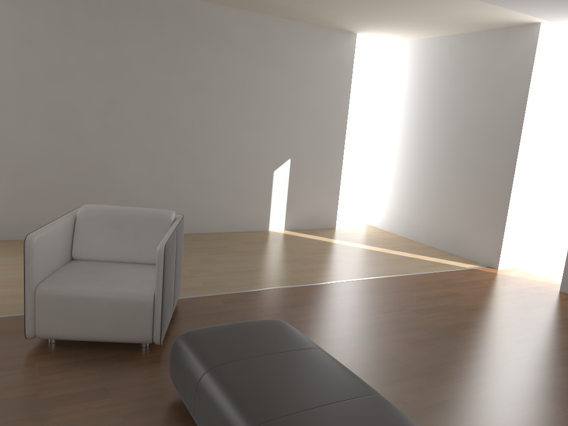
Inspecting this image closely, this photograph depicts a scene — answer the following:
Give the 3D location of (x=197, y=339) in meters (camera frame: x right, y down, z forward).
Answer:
(-0.41, 0.60, 2.34)

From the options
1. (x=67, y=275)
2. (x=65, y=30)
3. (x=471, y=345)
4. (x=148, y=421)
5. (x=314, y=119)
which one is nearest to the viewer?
(x=148, y=421)

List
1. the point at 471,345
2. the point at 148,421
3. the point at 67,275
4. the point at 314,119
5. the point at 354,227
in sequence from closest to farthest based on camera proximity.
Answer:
the point at 148,421, the point at 67,275, the point at 471,345, the point at 314,119, the point at 354,227

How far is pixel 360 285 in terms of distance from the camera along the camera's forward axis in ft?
14.6

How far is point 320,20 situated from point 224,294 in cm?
358

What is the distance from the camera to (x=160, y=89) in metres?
5.30

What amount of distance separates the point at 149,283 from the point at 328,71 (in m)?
4.27

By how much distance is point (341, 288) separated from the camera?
4.31m

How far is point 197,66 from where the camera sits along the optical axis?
5.44 m

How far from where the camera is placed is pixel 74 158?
16.5 ft

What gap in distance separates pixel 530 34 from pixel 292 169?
3017 mm

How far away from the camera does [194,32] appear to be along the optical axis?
211 inches

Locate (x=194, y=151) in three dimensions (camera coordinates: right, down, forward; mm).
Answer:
(-1024, -707, 5622)

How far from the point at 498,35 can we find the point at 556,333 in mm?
3307

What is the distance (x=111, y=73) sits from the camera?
5.03 m

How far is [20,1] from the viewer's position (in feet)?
14.8

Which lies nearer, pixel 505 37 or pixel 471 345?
pixel 471 345

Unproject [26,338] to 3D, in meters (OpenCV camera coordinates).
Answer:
(-1.45, 0.71, 2.77)

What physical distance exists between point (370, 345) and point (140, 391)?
58.7 inches

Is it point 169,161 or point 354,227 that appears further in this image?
point 354,227

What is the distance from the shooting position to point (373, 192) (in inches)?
284

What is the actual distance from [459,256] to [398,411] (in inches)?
169

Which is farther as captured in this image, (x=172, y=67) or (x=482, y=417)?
(x=172, y=67)
